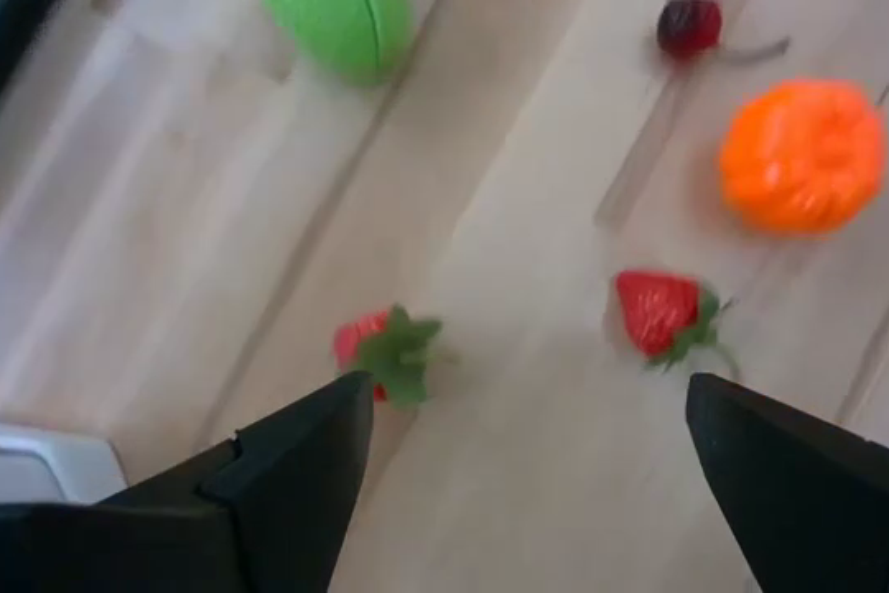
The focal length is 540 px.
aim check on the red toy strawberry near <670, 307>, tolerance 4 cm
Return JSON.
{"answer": false}
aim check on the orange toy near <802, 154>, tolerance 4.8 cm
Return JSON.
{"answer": false}
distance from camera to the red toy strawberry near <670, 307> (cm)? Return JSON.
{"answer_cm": 17.7}
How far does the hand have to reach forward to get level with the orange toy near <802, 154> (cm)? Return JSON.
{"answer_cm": 7.8}
